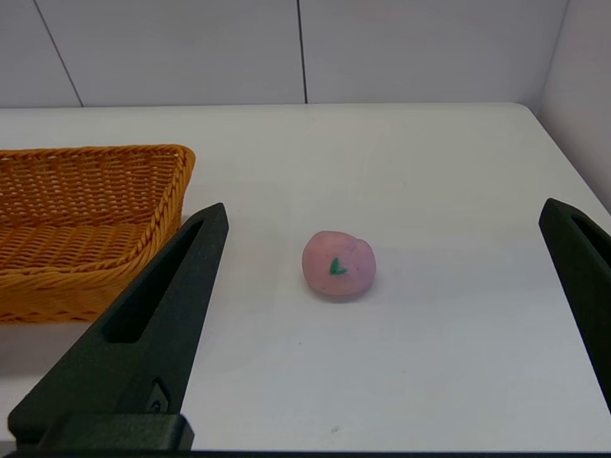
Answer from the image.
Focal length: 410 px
Q: Is the separation between the peach at (338,263) and the camera under 40 centimetres?
A: Yes.
Q: Depth-wise, the surface at (127,226) or the surface at (156,218): which comes first?
A: The surface at (156,218).
Q: How far is the surface at (396,422) from me, looking through this camera?
A: 26.1 centimetres.
Q: Can you estimate how far the peach at (338,263) is from the surface at (108,207)?
A: 26.9 centimetres.
Q: Along the viewing direction, how far away is the surface at (118,123)?
A: 65.9 centimetres.
Q: Okay, the surface at (168,120) versus the surface at (108,207): which one's closer to the camera?
A: The surface at (108,207).
Q: Q: distance between the surface at (396,422) and the surface at (168,120)?
A: 55.6 centimetres.
Q: Estimate the camera's range to the surface at (492,222).
A: 39.7 centimetres.
